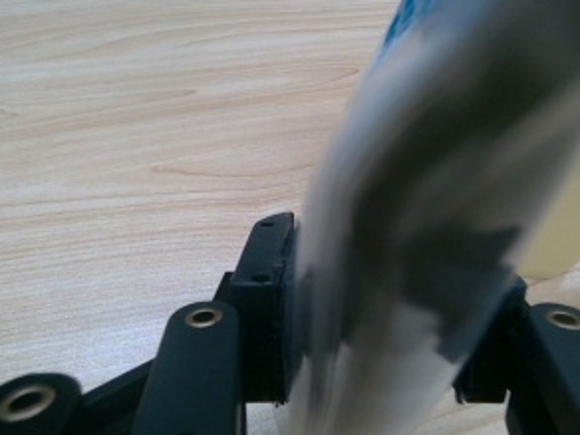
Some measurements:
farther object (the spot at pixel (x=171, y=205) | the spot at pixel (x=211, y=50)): The spot at pixel (x=211, y=50)
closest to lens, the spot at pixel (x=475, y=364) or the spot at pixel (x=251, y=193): The spot at pixel (x=475, y=364)
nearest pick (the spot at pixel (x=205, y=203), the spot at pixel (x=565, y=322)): The spot at pixel (x=565, y=322)
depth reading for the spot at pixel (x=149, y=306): 0.168 metres
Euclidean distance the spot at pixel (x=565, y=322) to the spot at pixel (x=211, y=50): 0.257 metres
